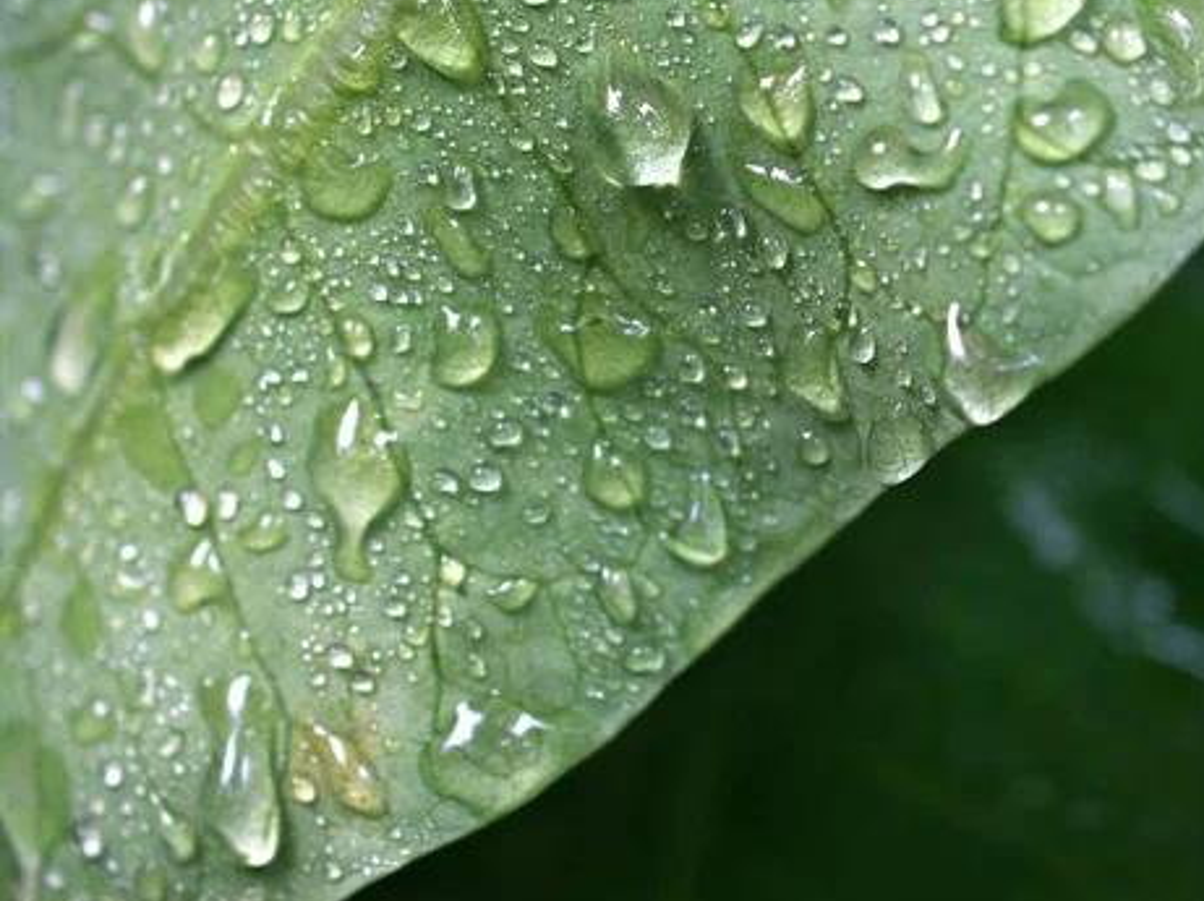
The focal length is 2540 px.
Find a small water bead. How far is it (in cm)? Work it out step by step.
Position in the image: (244, 771)
Edges: (233, 677), (252, 865)
Span in the image = √((252 - 233)² + (865 - 677)²) = 189 px
Actual span ≈ 1.1 cm
Distance = focal length × actual span / span in the image = 2540 × 1.1 / 189 = 14.8 cm
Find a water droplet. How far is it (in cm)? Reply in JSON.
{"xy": [353, 476], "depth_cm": 13.9}
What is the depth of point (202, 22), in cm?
14.9
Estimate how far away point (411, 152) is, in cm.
13.7
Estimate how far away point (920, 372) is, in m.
0.131
